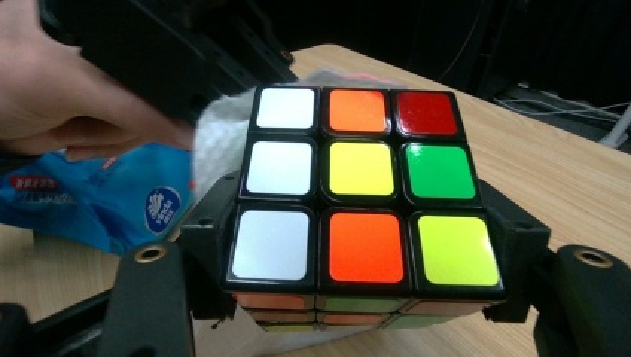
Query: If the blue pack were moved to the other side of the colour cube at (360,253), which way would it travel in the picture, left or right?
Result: right
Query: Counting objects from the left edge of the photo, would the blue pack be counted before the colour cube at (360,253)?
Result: yes
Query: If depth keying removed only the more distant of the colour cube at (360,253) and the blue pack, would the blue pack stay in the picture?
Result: no
